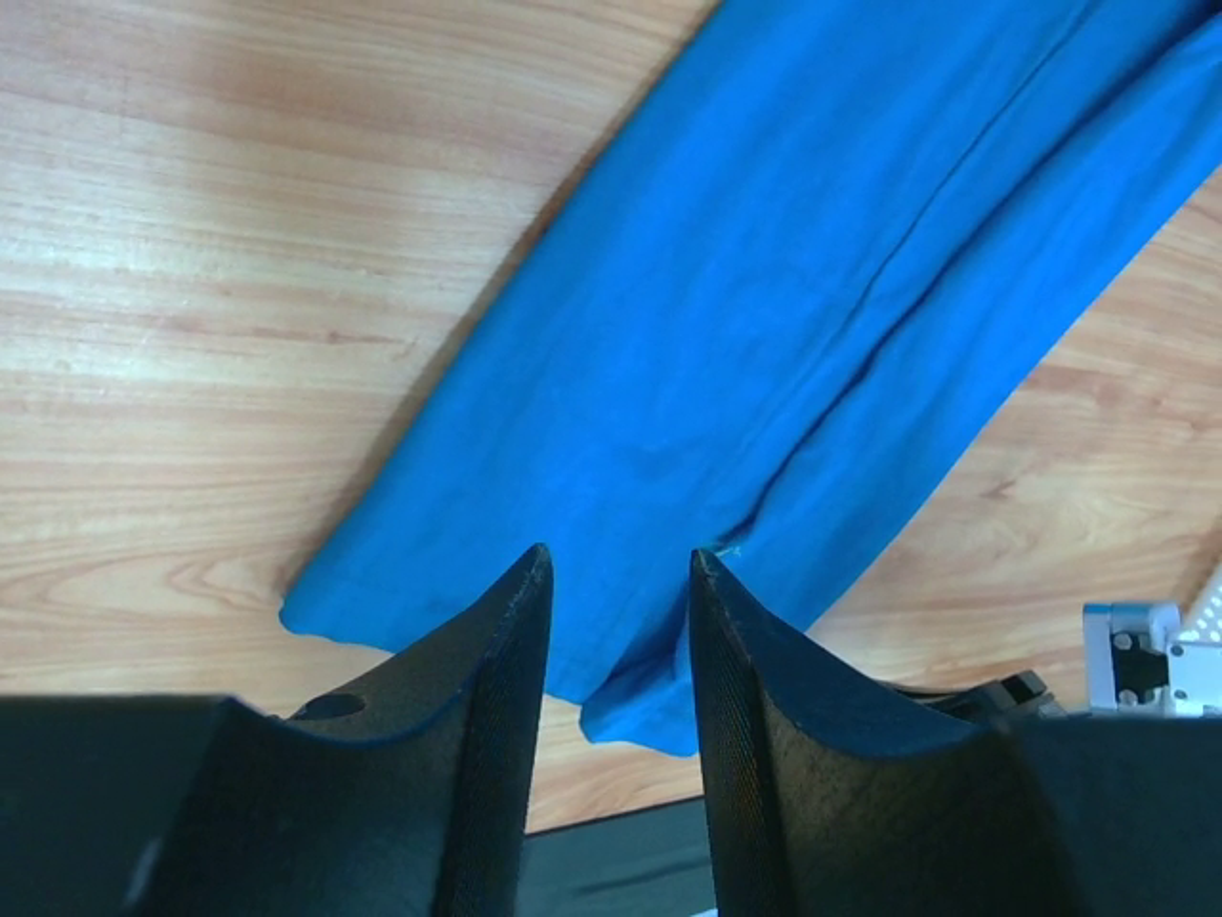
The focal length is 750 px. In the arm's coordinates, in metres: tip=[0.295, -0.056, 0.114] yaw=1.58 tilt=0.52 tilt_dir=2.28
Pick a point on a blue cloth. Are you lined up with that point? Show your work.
Blue cloth: pixel (863, 201)
Going straight down, the gripper lands at: (488, 376)
Error right in the image ≈ 0.135 m
Error up in the image ≈ 0.042 m
Image right, in the arm's axes = (cos(yaw), sin(yaw)) = (cos(1.58), sin(1.58)) = (-0.009, 1.000)
Image up, in the arm's axes = (-sin(yaw), cos(yaw)) = (-1.000, -0.009)
Move = error right × image right + error up × image up = 0.135 × (-0.009, 1.000) + 0.042 × (-1.000, -0.009) = (-0.043, 0.135) m
New position = tip + move = (0.295, -0.056) + (-0.043, 0.135) = (0.252, 0.079) m
Distance to move = √((-0.043)² + 0.135²) = 0.142 m
Lined up (within 0.02 m)? 0.142 ≥ 0.02, so no
